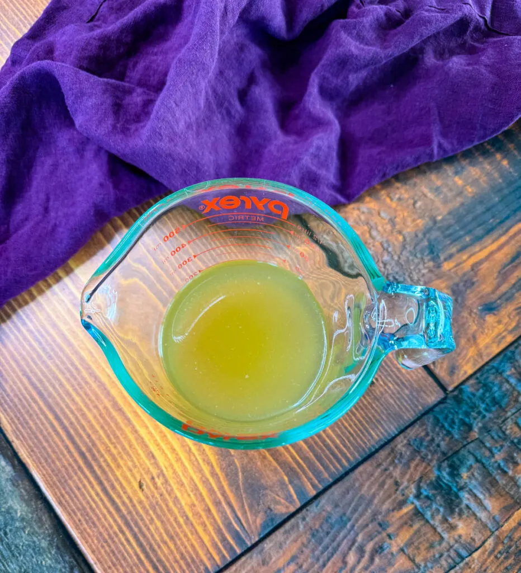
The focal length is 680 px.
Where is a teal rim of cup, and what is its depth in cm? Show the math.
Pixel: (173, 421)
Edge pixels: (164, 198), (311, 434)
Size in the image = √((311 − 164)² + (434 − 198)²) = 278 px
Physical size ≈ 11.8 cm
Distance from the camera = focal length × physical size ÷ size in the image = 680 × 11.8 ÷ 278 = 28.9 cm
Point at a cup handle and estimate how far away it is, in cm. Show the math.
Pixel: (415, 324)
Edge pixels: (392, 282), (434, 359)
Size in the image = √((434 − 392)² + (359 − 282)²) = 88 px
Physical size ≈ 3.6 cm
Distance from the camera = focal length × physical size ÷ size in the image = 680 × 3.6 ÷ 88 = 27.8 cm
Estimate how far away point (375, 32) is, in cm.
36.2
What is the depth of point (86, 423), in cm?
34.0
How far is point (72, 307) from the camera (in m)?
0.352
